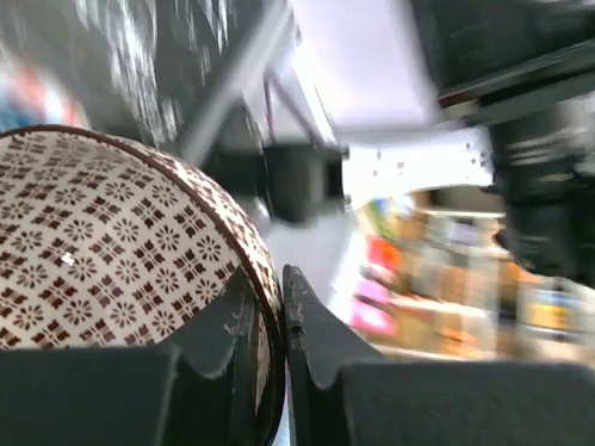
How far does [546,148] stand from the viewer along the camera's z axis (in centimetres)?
24.5

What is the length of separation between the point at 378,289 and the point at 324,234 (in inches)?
122.46

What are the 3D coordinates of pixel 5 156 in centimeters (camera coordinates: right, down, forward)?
(-9.2, -2.1, 14.0)

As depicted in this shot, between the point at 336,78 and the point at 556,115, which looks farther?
the point at 336,78

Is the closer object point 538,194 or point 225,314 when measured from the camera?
point 225,314

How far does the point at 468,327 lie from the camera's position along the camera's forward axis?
3.601 metres

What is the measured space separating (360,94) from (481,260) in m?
3.465

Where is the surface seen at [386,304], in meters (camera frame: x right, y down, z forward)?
(0.718, 0.656, 3.811)

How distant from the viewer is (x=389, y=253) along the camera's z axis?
4.074 m

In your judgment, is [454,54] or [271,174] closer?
[454,54]

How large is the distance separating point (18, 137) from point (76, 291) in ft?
0.211

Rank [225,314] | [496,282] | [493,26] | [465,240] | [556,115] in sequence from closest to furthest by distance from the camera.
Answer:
1. [225,314]
2. [493,26]
3. [556,115]
4. [496,282]
5. [465,240]

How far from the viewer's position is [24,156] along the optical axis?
14.1 cm

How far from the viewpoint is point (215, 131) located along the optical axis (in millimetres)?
526

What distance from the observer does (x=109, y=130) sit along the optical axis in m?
0.385

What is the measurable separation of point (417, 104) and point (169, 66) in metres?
0.478

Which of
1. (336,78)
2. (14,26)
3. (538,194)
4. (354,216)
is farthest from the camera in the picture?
(354,216)

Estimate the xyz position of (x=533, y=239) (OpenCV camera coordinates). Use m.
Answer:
(0.138, 0.009, 0.276)

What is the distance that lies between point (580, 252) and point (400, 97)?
57.4 cm

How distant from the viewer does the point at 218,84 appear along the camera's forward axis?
529 millimetres

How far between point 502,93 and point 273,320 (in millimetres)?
176

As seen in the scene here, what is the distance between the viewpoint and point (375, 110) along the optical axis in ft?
2.709

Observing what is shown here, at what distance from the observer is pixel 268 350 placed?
118mm
